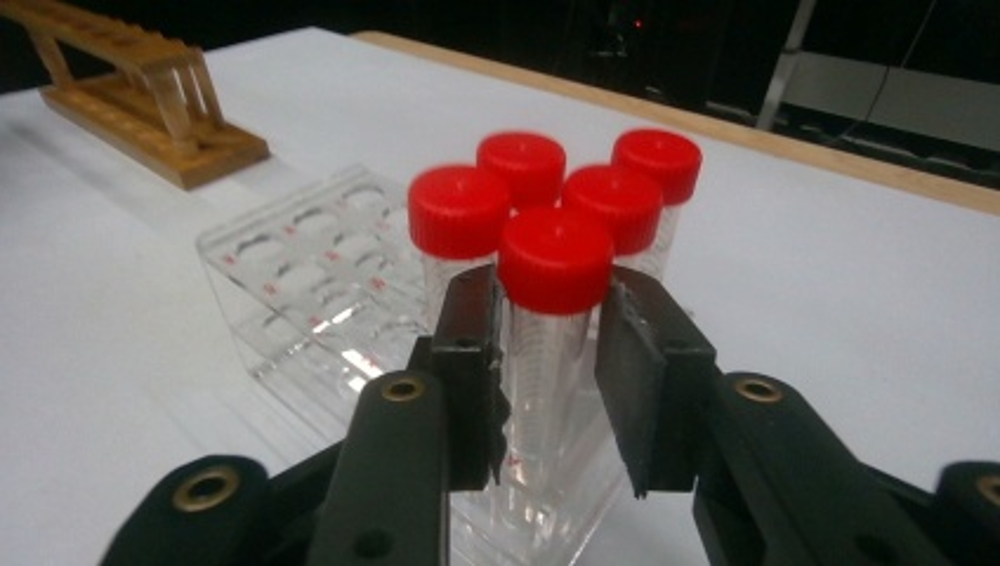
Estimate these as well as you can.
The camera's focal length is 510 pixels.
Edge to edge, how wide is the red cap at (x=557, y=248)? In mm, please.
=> 17
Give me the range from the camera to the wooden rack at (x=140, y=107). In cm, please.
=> 42.5
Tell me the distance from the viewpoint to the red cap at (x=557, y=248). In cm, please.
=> 7.9
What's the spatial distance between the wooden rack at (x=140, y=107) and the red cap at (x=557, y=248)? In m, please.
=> 0.485
